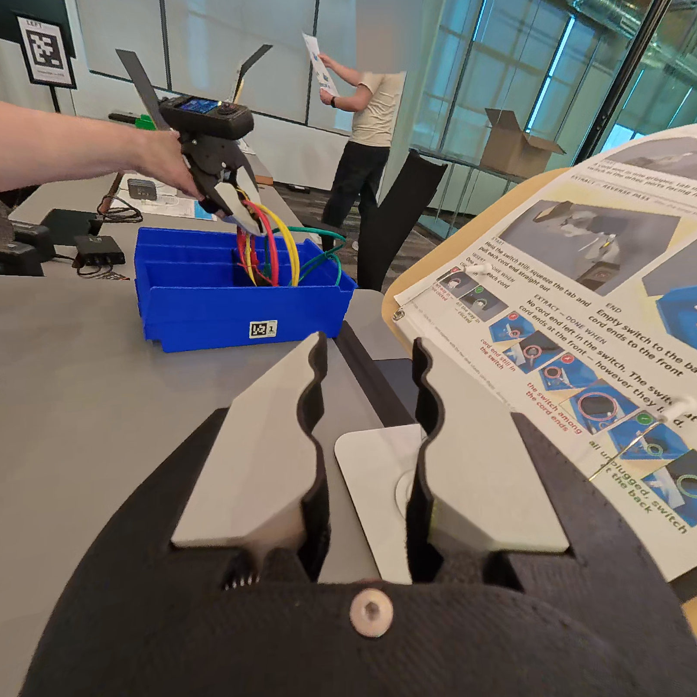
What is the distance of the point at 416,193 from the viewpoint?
1.171 metres

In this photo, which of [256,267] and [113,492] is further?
[256,267]

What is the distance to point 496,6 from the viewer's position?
4.670m

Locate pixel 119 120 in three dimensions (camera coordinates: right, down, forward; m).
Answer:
(-1.249, -1.246, 2.118)

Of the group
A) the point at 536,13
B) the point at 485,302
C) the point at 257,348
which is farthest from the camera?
the point at 536,13

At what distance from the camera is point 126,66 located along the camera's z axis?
1.145 metres

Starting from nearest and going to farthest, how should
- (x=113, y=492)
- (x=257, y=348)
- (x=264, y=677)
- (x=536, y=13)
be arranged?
1. (x=264, y=677)
2. (x=113, y=492)
3. (x=257, y=348)
4. (x=536, y=13)

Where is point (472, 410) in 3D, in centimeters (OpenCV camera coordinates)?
(3.4, 1.7, 9.1)

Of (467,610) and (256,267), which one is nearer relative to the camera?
(467,610)

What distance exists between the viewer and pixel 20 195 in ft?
5.795

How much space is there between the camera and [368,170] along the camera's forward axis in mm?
2804

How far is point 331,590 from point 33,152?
56.1 centimetres

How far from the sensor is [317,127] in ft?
15.930

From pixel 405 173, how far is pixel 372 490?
1283 millimetres

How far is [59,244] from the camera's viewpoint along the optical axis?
836 mm

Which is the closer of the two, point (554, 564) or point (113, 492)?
point (554, 564)

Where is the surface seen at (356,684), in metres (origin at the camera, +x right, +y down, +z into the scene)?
(0.001, 0.042, 0.040)

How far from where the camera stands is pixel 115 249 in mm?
797

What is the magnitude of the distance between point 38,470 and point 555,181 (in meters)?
0.544

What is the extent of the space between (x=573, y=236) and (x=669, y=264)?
74 millimetres

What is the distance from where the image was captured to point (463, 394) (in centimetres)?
9.7

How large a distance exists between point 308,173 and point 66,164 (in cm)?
510.4
